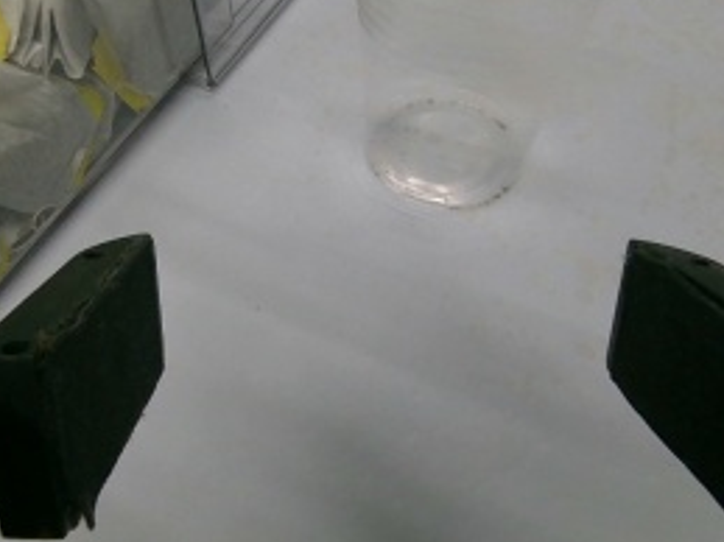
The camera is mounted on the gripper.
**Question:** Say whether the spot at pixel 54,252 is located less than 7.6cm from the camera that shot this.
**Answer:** No

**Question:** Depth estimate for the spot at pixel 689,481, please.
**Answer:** Approx. 14.2cm

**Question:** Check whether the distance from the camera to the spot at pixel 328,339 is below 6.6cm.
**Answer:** No

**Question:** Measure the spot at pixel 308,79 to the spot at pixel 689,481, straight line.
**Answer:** Approx. 16.4cm

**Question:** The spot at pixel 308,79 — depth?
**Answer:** Approx. 21.2cm

